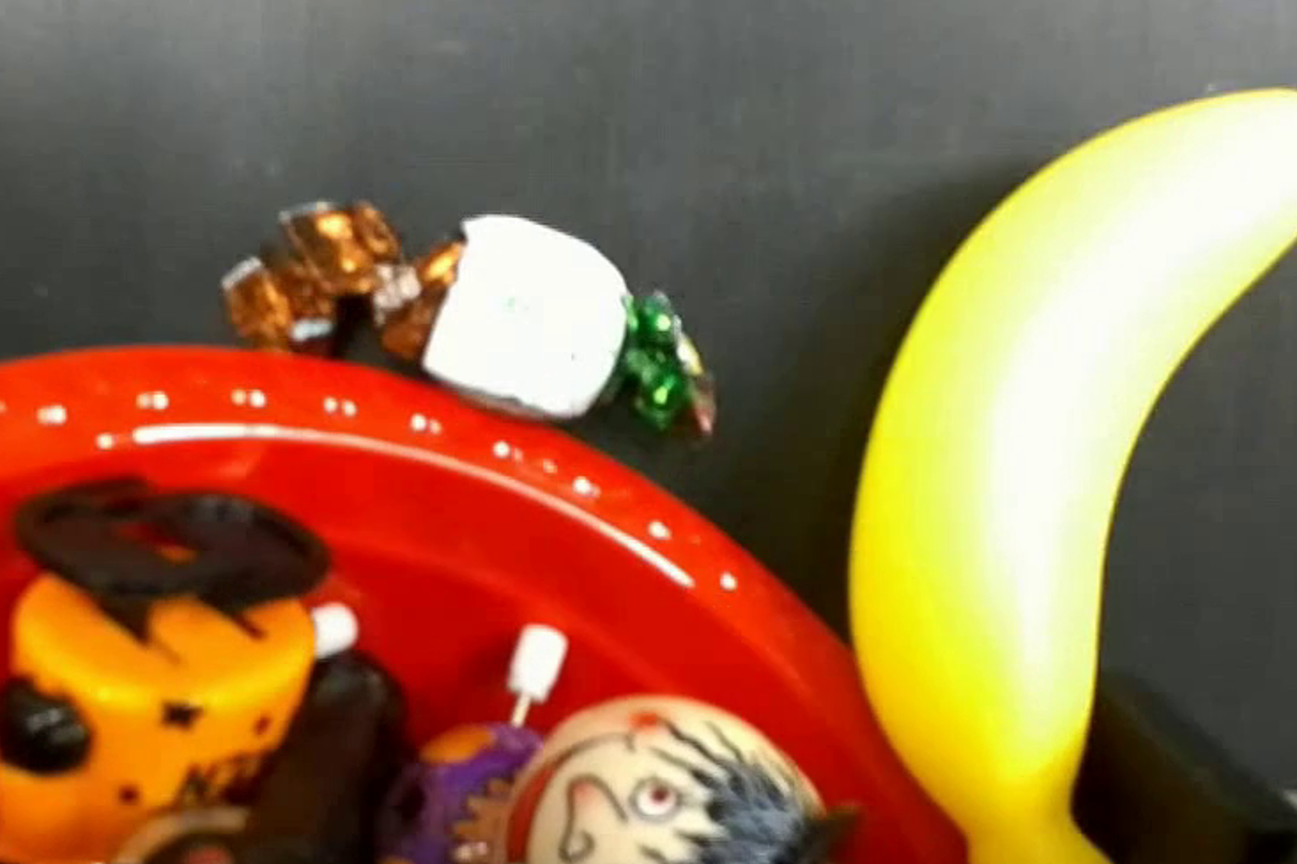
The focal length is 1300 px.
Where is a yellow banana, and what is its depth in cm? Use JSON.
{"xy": [988, 496], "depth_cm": 14.3}
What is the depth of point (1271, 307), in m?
0.173
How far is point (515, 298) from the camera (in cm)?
15.1
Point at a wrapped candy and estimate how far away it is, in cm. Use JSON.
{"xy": [529, 319], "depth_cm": 15.2}
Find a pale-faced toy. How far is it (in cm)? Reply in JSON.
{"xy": [637, 840], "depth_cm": 12.9}
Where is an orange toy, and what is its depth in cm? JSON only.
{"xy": [145, 698], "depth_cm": 11.9}
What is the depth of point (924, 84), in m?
0.161
